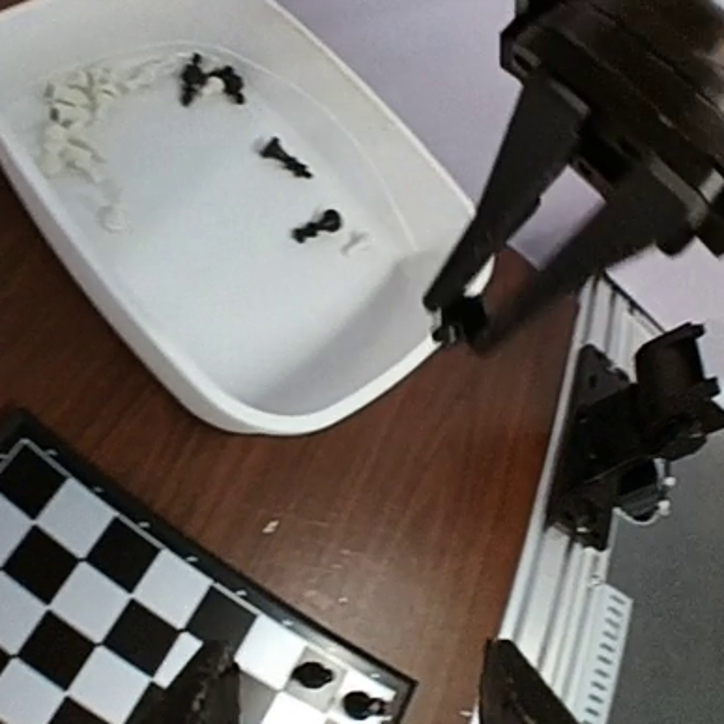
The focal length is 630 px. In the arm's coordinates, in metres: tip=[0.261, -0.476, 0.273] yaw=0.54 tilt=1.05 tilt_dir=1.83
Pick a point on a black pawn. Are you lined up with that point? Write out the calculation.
Black pawn: pixel (313, 676)
Going straight down, the gripper lands at: (148, 676)
Error right in the picture ≈ 0.091 m
Error up in the picture ≈ 0.008 m
Picture right, in the arm's axes = (cos(yaw), sin(yaw)) = (cos(0.54), sin(0.54)) = (0.858, 0.514)
Picture up, in the arm's axes = (-sin(yaw), cos(yaw)) = (-0.514, 0.858)
Move = error right * picture right + error up * picture up = 0.091 * (0.858, 0.514) + 0.008 * (-0.514, 0.858) = (0.074, 0.054) m
Goal = tip + move = (0.261, -0.476) + (0.074, 0.054) = (0.335, -0.422) m
Length of the move = sqrt(0.074^2 + 0.054^2) = 0.092 m
Lined up (within 0.02 m)? 0.092 >= 0.02, so no
